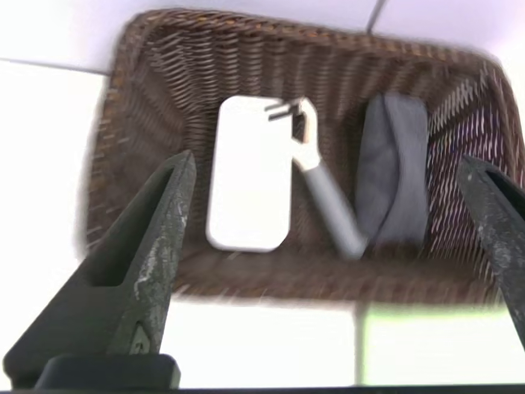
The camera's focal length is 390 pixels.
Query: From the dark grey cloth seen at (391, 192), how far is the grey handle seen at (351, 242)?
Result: around 2.2 in
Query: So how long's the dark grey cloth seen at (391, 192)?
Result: around 4.8 in
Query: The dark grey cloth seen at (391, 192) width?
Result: around 2.1 in
